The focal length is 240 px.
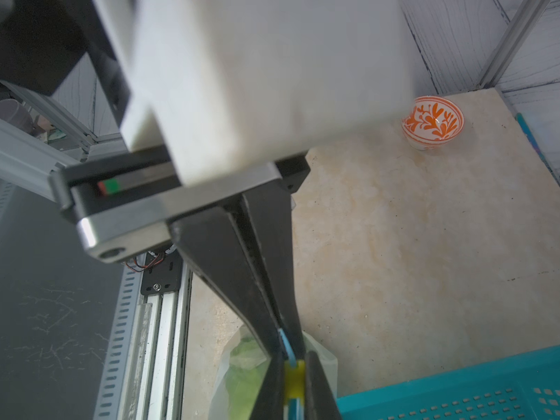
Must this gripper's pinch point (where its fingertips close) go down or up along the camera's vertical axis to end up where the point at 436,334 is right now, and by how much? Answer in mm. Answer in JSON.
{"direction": "down", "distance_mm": 120}

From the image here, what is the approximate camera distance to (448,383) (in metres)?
0.237

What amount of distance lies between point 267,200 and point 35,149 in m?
0.349

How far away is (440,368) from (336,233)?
0.243m

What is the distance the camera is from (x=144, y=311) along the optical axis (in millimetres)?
434

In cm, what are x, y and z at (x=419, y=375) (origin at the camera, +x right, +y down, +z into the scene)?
(20.3, 22.2, 31.5)

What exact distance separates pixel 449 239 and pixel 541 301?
14.6 cm

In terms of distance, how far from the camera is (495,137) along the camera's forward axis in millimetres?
460

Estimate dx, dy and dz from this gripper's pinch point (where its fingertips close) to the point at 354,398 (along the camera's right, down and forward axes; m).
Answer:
(0.073, 0.133, 0.145)

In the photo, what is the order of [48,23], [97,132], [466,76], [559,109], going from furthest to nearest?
1. [97,132]
2. [466,76]
3. [559,109]
4. [48,23]

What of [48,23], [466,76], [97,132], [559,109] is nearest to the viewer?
[48,23]

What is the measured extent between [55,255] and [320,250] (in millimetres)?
561

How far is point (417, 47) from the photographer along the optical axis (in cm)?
51.3

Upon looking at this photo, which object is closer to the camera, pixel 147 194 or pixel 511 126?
pixel 147 194

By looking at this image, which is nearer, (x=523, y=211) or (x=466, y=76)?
(x=523, y=211)

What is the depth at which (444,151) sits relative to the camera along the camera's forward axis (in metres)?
0.466

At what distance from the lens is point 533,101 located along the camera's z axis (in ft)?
1.514

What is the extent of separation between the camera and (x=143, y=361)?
39.7 cm

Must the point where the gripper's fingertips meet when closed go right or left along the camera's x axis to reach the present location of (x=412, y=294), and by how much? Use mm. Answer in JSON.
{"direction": "right", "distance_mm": 210}

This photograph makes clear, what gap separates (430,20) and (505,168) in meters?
0.315

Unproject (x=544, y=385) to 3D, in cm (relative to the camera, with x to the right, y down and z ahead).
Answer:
(31.2, 19.1, 24.3)

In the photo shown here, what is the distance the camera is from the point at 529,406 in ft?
0.861

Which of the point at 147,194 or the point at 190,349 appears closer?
the point at 147,194

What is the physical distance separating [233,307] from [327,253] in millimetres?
345

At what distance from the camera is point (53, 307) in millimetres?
477

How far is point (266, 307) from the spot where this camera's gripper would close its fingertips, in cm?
2.2

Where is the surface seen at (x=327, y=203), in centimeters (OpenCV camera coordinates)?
(9.6, -1.1, 46.4)
